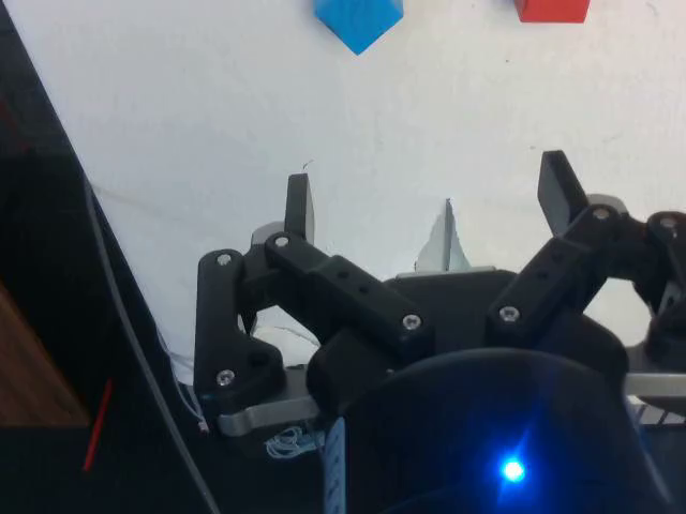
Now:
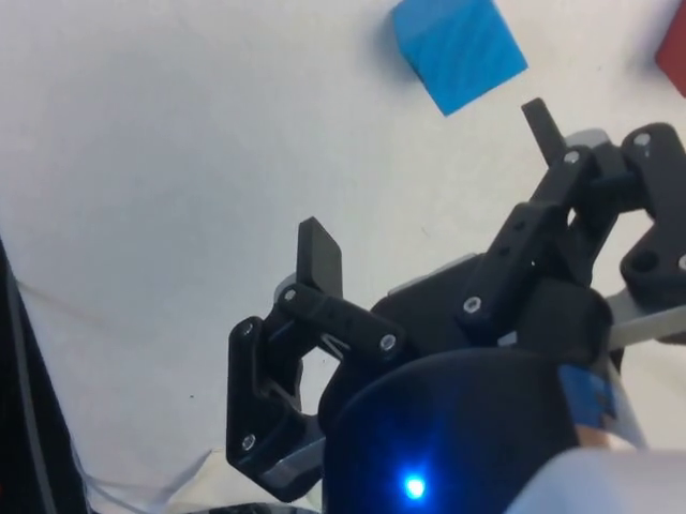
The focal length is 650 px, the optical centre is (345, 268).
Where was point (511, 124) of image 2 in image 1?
[421, 51]
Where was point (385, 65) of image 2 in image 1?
[321, 21]
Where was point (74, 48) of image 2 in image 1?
[114, 37]
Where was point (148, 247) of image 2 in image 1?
[185, 171]
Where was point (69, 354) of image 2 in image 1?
[144, 257]
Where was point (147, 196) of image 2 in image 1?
[177, 134]
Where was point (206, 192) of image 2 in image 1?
[217, 126]
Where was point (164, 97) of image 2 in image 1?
[177, 63]
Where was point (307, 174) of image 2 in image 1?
[284, 105]
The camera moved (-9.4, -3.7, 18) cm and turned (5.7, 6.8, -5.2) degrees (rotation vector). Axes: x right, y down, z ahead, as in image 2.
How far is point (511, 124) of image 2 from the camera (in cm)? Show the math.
Match in image 1: (421, 51)
Lens distortion: small
Without the rotation = (421, 51) rotated by (-5.7, -6.8, 5.2) degrees = (358, 126)
Parallax in x = 358 - 511 = -153 px
Pixels from centre = 358 - 345 = 13 px
Depth = (focal length * move right - pixels from centre * move ahead) / parallax = (650 * (-9.4) - 13 * 18) / (-153) = (-6110 - 234) / (-153) = -6344 / (-153) = 41.5 cm
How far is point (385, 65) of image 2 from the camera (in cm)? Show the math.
Match in image 1: (321, 21)
Lens distortion: small
Without the rotation = (321, 21) rotated by (-5.7, -6.8, 5.2) degrees = (264, 86)
Parallax in x = 264 - 385 = -121 px
Pixels from centre = 264 - 345 = -81 px
Depth = (focal length * move right - pixels from centre * move ahead) / parallax = (650 * (-9.4) - (-81) * 18) / (-121) = (-6110 - (-1458)) / (-121) = -4652 / (-121) = 38.4 cm
